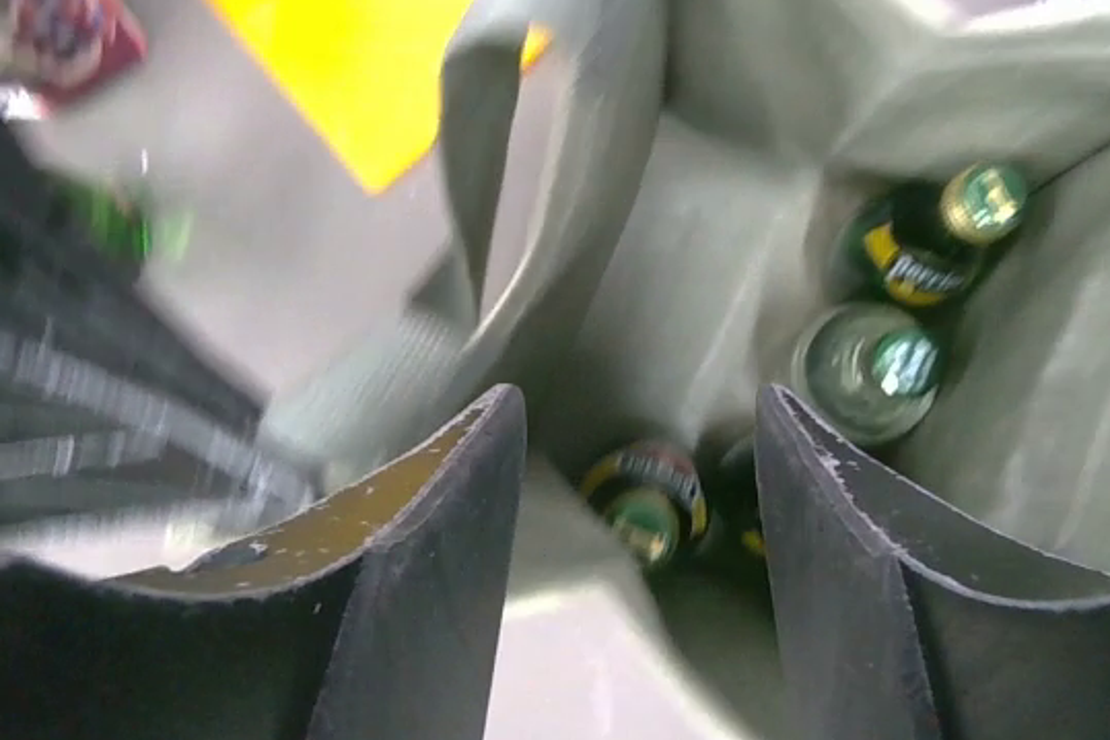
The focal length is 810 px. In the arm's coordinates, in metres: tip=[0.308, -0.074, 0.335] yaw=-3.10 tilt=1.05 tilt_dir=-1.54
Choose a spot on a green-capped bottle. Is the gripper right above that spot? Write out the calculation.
Green-capped bottle: pixel (643, 489)
Where the gripper would land: (637, 422)
Gap right in the image ≈ 0.002 m
Gap up in the image ≈ -0.026 m
Image right, in the arm's axes = (cos(yaw), sin(yaw)) = (cos(-3.10), sin(-3.10)) = (-0.999, -0.042)
Image up, in the arm's axes = (-sin(yaw), cos(yaw)) = (0.042, -0.999)
Move = gap right × image right + gap up × image up = 0.002 × (-0.999, -0.042) + (-0.026) × (0.042, -0.999) = (-0.003, 0.026) m
New position = tip + move = (0.308, -0.074) + (-0.003, 0.026) = (0.305, -0.048) m
Length of the move = √((-0.003)² + 0.026²) = 0.026 m
Lined up (within 0.02 m)? 0.026 ≥ 0.02, so no
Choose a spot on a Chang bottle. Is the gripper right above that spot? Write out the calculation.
Chang bottle: pixel (917, 242)
Where the gripper would land: (637, 422)
Gap right in the image ≈ 0.120 m
Gap up in the image ≈ 0.076 m
Image right, in the arm's axes = (cos(yaw), sin(yaw)) = (cos(-3.10), sin(-3.10)) = (-0.999, -0.042)
Image up, in the arm's axes = (-sin(yaw), cos(yaw)) = (0.042, -0.999)
Move = gap right × image right + gap up × image up = 0.120 × (-0.999, -0.042) + 0.076 × (0.042, -0.999) = (-0.117, -0.081) m
New position = tip + move = (0.308, -0.074) + (-0.117, -0.081) = (0.191, -0.155) m
Length of the move = √((-0.117)² + (-0.081)²) = 0.142 m
Lined up (within 0.02 m)? 0.142 ≥ 0.02, so no
